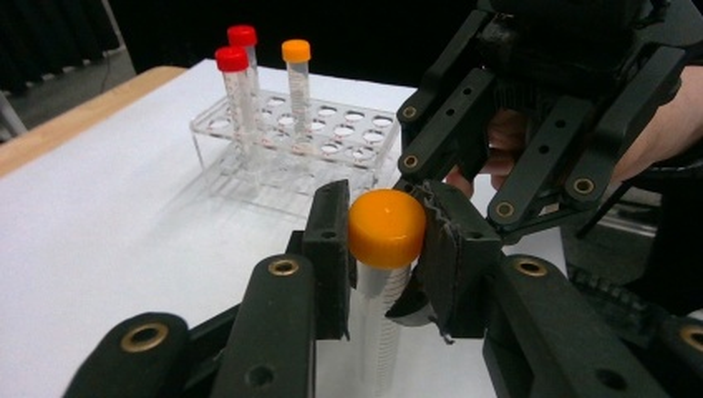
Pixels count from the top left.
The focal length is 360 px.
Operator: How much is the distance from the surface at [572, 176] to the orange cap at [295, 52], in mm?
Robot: 222
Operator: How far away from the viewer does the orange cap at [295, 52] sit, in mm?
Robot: 270
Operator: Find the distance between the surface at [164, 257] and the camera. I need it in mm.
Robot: 269
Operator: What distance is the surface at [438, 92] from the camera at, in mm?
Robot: 140
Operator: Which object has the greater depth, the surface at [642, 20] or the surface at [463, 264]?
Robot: surface at [642, 20]
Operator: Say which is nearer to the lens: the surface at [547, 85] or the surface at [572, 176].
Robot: surface at [572, 176]
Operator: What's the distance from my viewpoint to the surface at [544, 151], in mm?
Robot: 113
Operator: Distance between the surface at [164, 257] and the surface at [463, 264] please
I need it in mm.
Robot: 257
